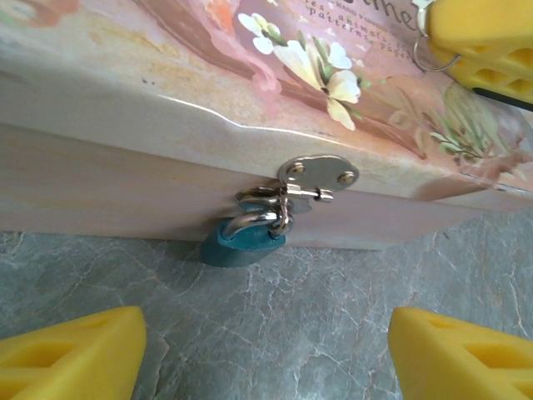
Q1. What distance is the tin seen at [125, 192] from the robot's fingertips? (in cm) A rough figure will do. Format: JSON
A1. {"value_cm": 5}

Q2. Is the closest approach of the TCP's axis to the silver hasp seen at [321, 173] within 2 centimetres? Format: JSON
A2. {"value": false}

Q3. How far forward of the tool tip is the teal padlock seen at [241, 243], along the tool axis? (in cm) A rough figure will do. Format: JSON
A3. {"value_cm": 2}

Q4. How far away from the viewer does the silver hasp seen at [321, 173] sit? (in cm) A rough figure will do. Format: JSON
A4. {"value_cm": 8}

